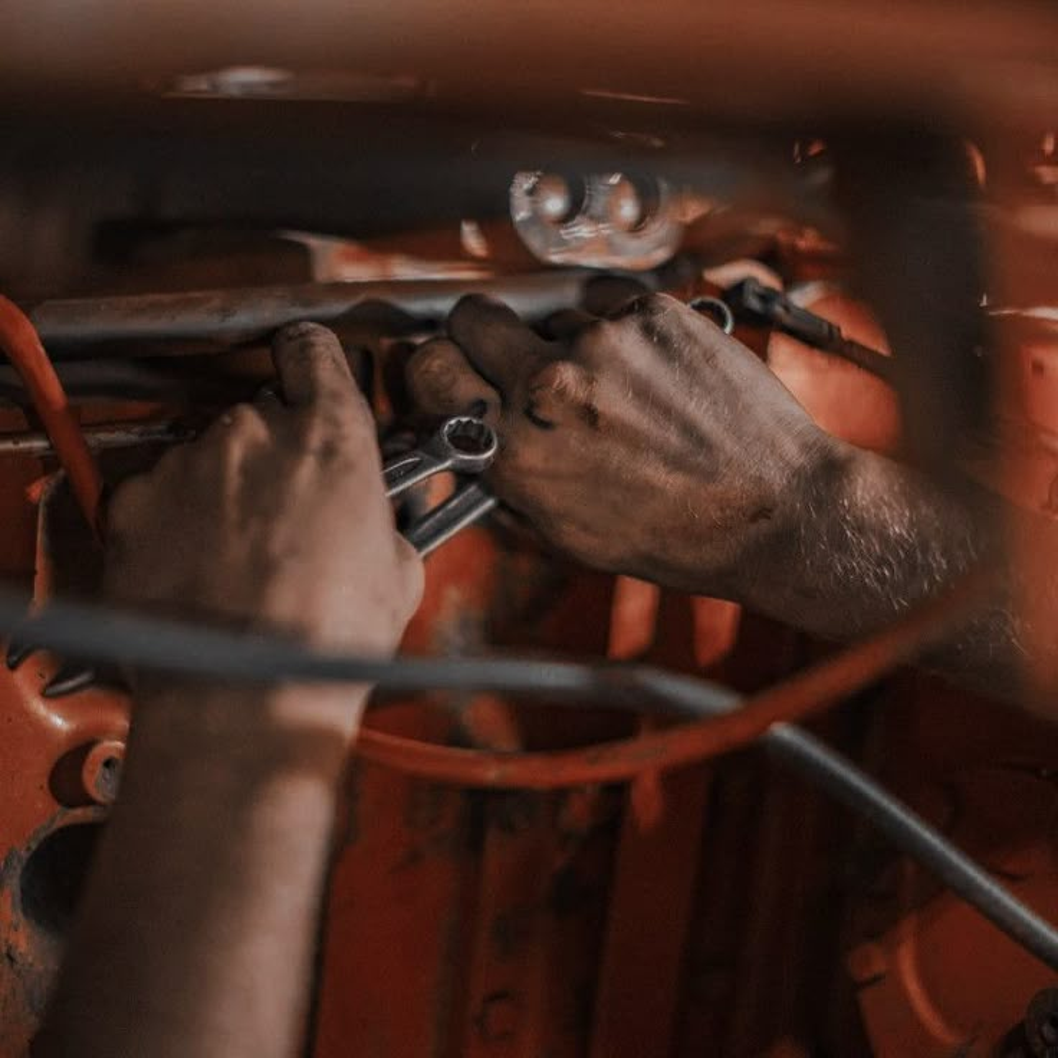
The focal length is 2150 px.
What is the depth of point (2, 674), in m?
0.806
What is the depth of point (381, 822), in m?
0.898
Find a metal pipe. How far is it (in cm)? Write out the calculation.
Location: (281, 309)
Opposite edges: (35, 322), (582, 283)
Apparent size = √((582 - 35)² + (322 - 283)²) = 548 px
Real size ≈ 20.6 cm
Distance = focal length · real size / apparent size = 2150 · 20.6 / 548 = 80.8 cm
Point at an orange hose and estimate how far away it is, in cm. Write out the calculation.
Location: (702, 730)
Opposite edges: (361, 756), (986, 584)
Apparent size = √((986 - 361)² + (756 - 584)²) = 648 px
Real size ≈ 22.4 cm
Distance = focal length · real size / apparent size = 2150 · 22.4 / 648 = 74.3 cm
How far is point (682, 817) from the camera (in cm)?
96.6
